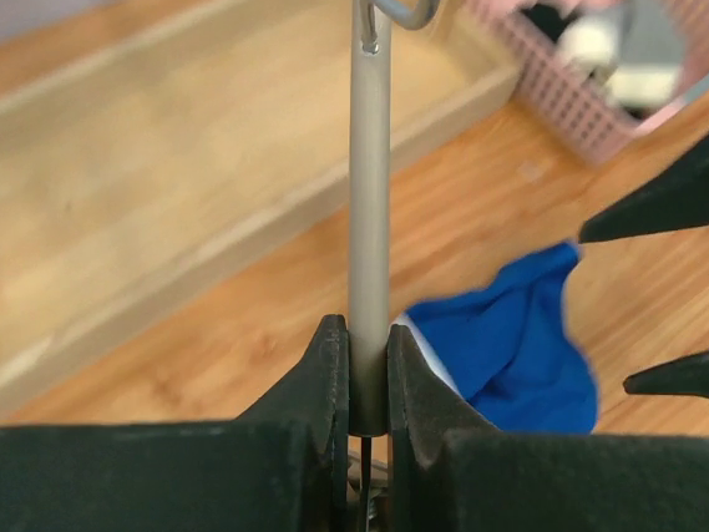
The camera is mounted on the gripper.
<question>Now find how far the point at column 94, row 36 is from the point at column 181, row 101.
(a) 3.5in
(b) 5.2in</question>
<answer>(b)</answer>
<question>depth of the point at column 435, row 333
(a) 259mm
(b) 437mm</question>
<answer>(b)</answer>
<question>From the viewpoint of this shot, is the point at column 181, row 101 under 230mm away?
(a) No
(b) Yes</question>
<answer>(a)</answer>
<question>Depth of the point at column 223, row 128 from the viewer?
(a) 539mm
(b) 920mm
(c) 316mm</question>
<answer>(a)</answer>
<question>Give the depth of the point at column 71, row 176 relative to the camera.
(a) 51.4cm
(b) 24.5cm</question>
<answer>(a)</answer>
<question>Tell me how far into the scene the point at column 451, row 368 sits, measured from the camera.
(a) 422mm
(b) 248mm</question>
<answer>(a)</answer>
